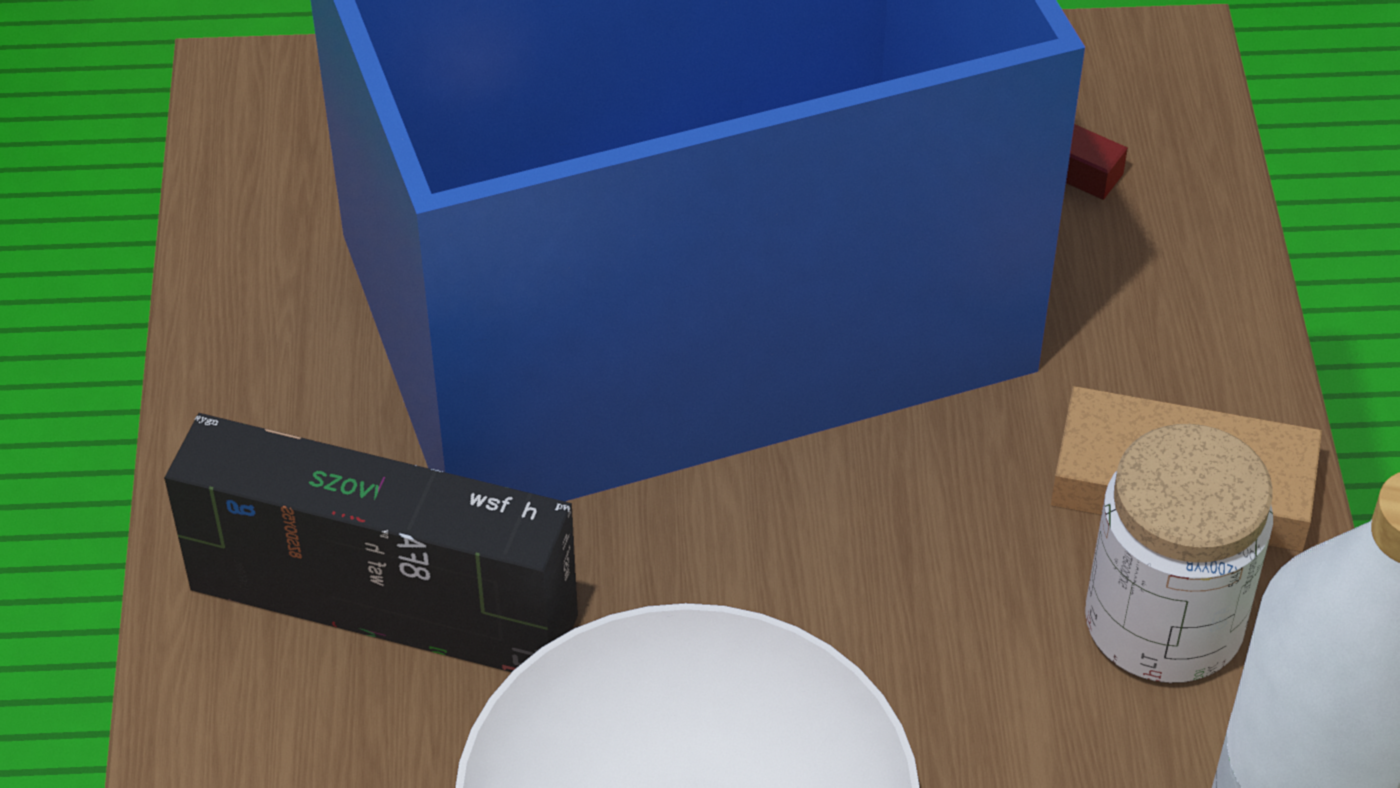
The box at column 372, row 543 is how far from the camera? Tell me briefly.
Looks like 1.26m.
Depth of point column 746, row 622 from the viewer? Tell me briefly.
Somewhere near 1.26m.
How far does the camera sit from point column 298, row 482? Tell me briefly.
Approximately 1.26m.
